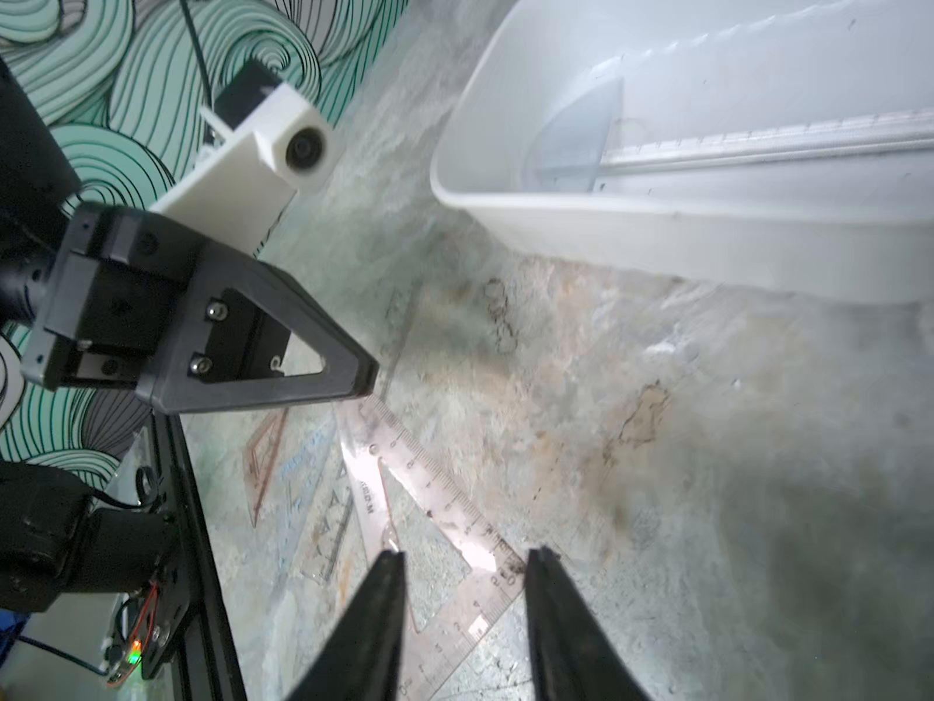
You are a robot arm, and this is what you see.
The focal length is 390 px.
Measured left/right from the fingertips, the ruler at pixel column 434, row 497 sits 1.4 cm left.
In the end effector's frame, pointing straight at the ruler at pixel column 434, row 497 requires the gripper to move down.
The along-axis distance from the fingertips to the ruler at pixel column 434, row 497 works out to 9.3 cm.
